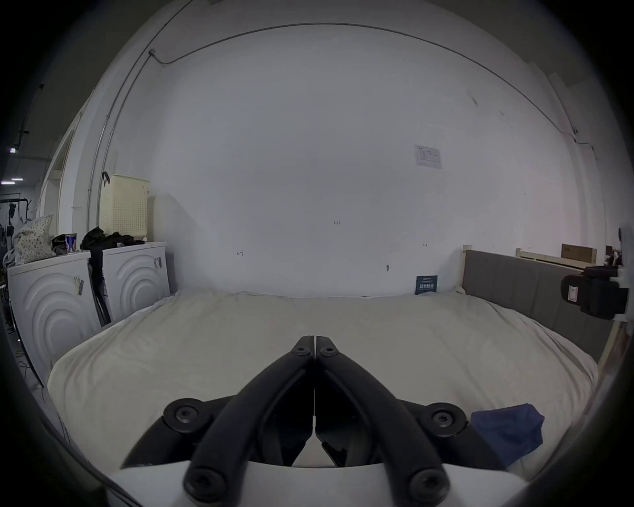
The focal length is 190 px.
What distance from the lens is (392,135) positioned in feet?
3.530

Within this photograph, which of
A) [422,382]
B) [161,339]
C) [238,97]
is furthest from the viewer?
[238,97]

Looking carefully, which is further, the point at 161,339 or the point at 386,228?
the point at 386,228

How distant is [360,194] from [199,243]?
1176 millimetres

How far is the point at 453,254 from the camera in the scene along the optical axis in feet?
3.777

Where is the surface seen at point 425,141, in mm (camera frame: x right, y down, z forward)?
(795, -828, 1067)

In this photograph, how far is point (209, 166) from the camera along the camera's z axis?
1.141 metres

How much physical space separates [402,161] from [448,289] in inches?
38.67

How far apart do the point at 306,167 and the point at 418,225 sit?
2.732ft

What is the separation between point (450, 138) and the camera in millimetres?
1048

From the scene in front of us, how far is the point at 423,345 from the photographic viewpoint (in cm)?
55.6

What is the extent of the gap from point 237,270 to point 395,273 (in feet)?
3.510

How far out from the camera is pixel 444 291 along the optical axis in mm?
1110

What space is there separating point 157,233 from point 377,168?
179.0 centimetres

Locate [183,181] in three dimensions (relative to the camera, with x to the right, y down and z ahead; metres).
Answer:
(-1.048, -0.572, 1.160)

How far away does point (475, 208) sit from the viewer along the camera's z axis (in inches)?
43.45

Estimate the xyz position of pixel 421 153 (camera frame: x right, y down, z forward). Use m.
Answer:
(0.739, -0.722, 1.081)

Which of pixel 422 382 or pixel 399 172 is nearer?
pixel 422 382

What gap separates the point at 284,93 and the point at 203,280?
1.538 meters

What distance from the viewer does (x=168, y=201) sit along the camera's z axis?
46.47 inches

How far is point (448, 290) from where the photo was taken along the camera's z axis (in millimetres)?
1119

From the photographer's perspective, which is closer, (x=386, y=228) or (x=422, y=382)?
(x=422, y=382)

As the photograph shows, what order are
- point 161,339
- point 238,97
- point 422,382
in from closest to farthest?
point 422,382, point 161,339, point 238,97
